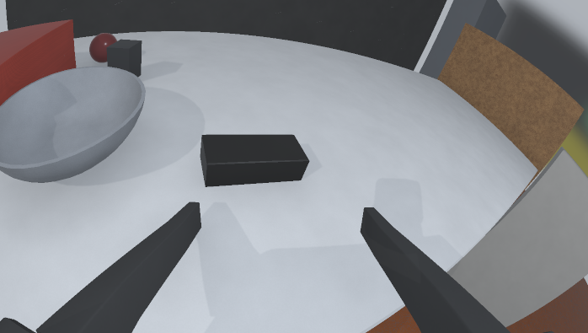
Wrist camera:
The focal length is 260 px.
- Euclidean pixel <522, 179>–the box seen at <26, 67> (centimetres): 86.4
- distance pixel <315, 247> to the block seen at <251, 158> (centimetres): 7.3
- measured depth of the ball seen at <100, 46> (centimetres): 24.0
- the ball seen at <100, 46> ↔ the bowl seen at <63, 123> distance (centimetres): 14.6
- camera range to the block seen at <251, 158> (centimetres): 17.3
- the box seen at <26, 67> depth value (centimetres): 13.3
